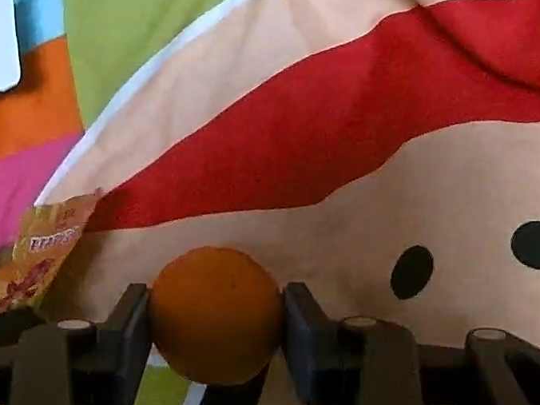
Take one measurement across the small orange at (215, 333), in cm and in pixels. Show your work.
Physical size ≈ 3.2 cm
Edges: (215, 248), (215, 386)
Size in pixels = 386 − 248 = 138 px
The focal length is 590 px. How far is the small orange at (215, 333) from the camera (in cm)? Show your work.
Distance = focal length × physical size / size in pixels = 590 × 3.2 / 138 = 13.7 cm
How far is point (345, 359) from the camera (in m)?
0.10
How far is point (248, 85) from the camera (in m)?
0.21
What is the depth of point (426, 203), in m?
0.15
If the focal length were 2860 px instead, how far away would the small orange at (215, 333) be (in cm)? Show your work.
Distance = focal length × physical size / size in pixels = 2860 × 3.2 / 138 = 66.3 cm
